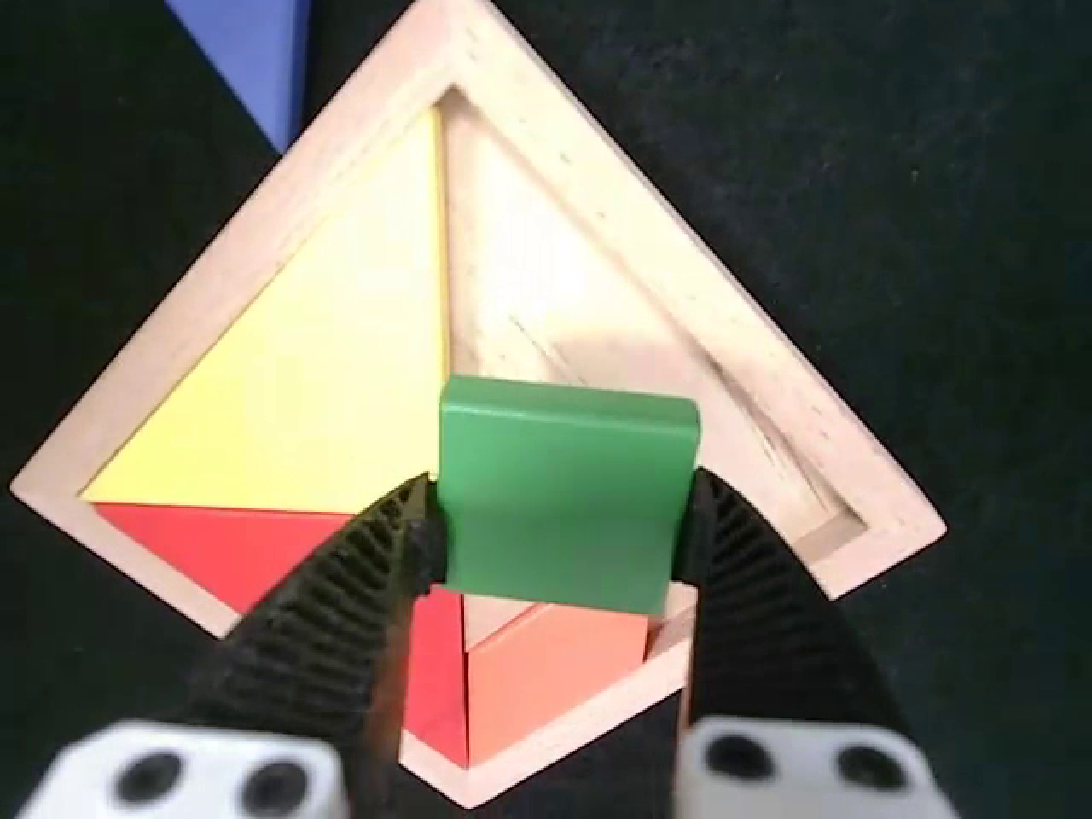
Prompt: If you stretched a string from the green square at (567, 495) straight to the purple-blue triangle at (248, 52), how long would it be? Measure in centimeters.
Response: 8.0

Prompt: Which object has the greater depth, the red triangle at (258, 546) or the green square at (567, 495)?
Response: red triangle

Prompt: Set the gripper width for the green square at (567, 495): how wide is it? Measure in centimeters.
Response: 3.7

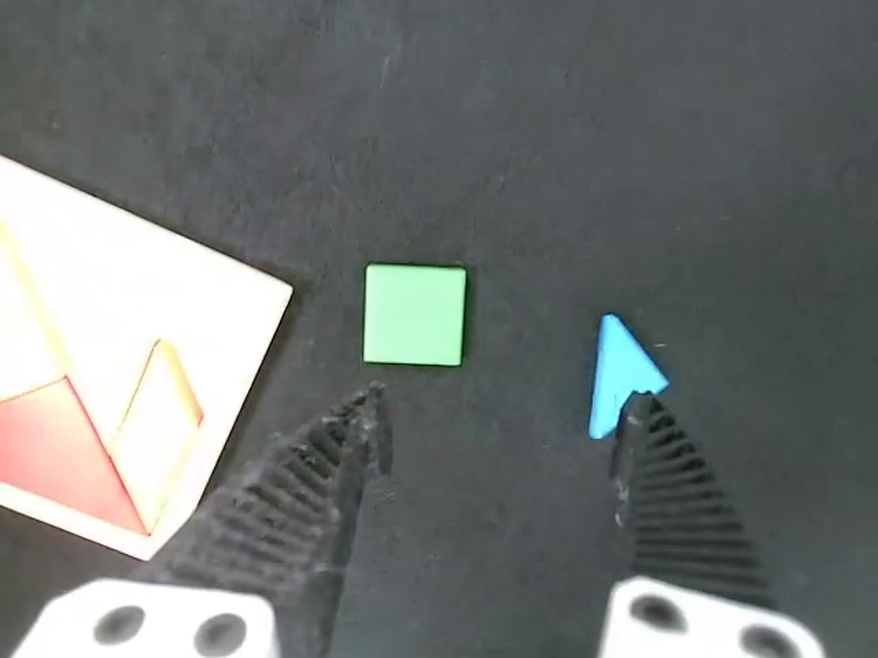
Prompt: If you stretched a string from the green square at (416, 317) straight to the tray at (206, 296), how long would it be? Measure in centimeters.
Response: 7.7

